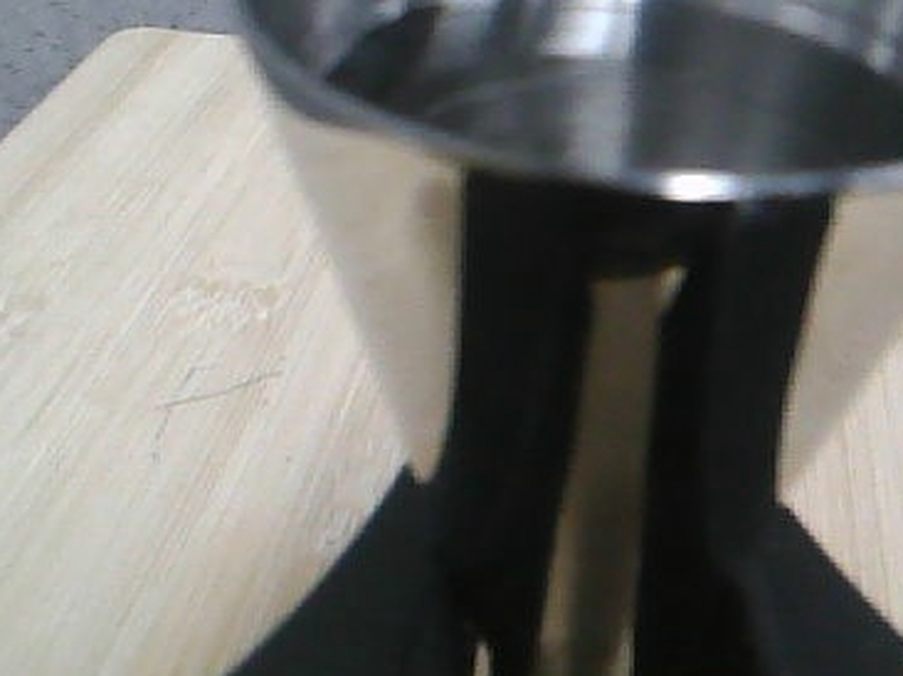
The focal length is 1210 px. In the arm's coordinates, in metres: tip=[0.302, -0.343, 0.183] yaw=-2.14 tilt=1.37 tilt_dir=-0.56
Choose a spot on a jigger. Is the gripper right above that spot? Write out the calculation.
Jigger: pixel (645, 114)
Going straight down, the gripper lands at: (579, 508)
Offset right in the picture ≈ 0.004 m
Offset up in the picture ≈ -0.002 m
Picture right, in the arm's axes = (cos(yaw), sin(yaw)) = (cos(-2.14), sin(-2.14)) = (-0.539, -0.842)
Picture up, in the arm's axes = (-sin(yaw), cos(yaw)) = (0.842, -0.539)
Move = offset right × picture right + offset up × picture up = 0.004 × (-0.539, -0.842) + (-0.002) × (0.842, -0.539) = (-0.004, -0.002) m
Goal = tip + move = (0.302, -0.343) + (-0.004, -0.002) = (0.298, -0.345) m
Distance to move = √((-0.004)² + (-0.002)²) = 0.004 m
Lined up (within 0.02 m)? 0.004 < 0.02, so yes
